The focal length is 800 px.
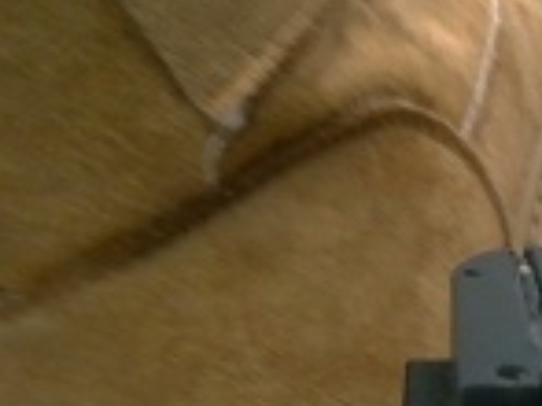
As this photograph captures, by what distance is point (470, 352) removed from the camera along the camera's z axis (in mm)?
81

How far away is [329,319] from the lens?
0.404ft

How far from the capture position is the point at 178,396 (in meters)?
0.137

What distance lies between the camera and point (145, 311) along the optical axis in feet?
0.447

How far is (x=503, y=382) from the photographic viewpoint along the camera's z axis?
0.246 ft

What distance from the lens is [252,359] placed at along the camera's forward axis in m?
0.135

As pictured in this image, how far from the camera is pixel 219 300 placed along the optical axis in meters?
0.135
